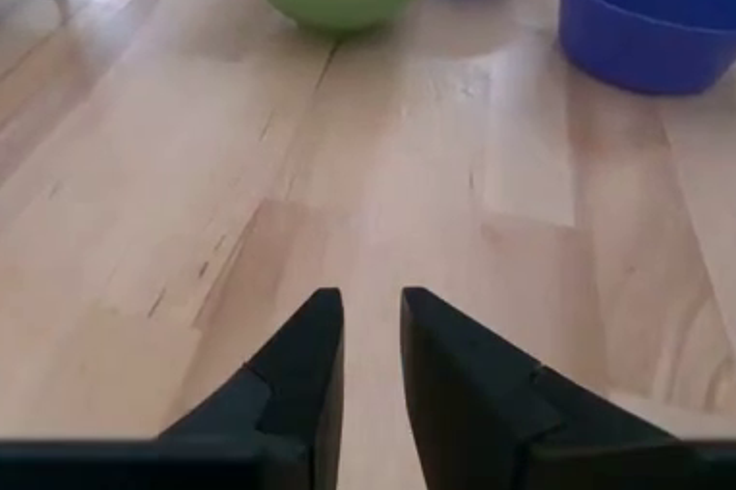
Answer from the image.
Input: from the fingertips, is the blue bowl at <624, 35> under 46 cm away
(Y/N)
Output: Y
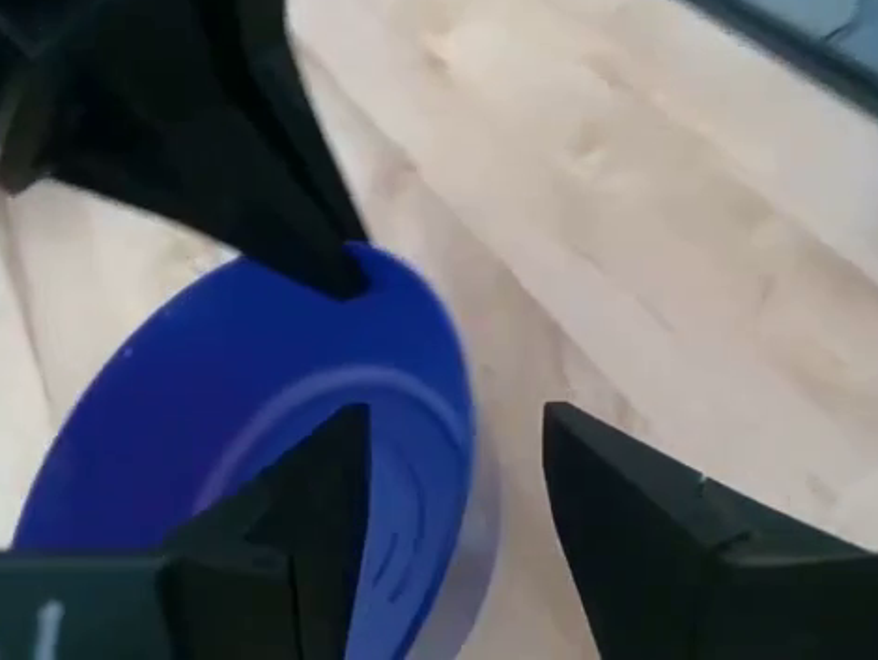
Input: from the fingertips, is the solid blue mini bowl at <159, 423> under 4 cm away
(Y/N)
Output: N
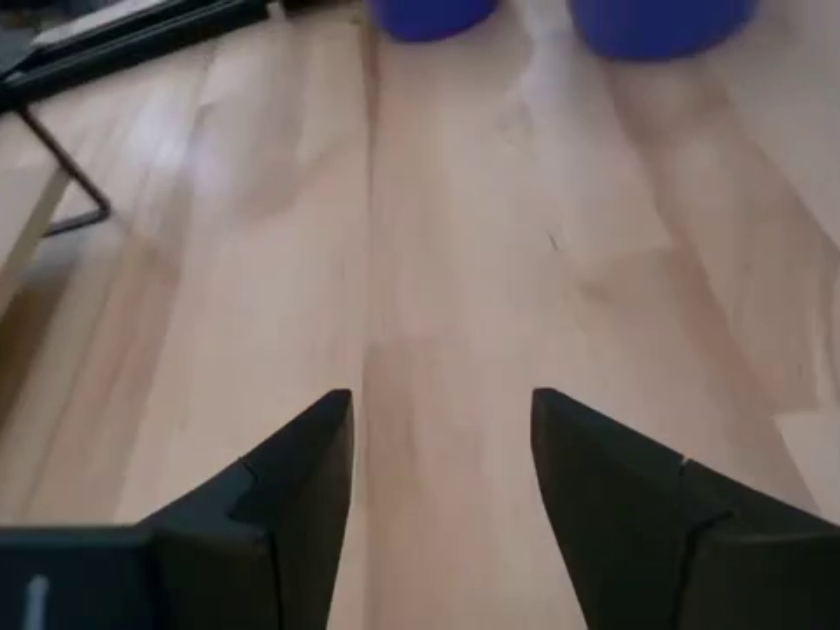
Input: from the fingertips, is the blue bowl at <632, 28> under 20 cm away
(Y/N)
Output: N
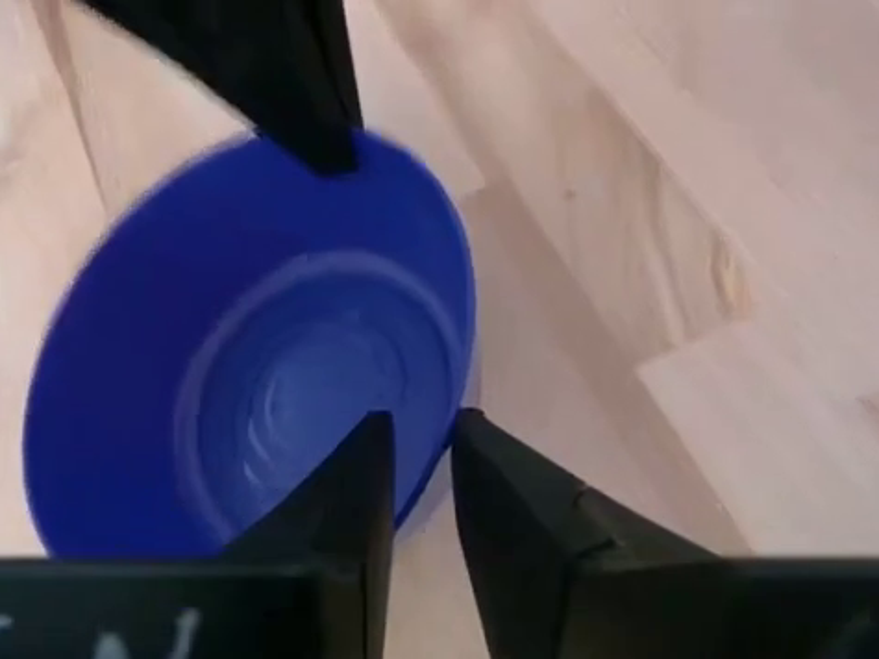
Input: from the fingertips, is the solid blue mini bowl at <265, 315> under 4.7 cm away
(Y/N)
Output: N
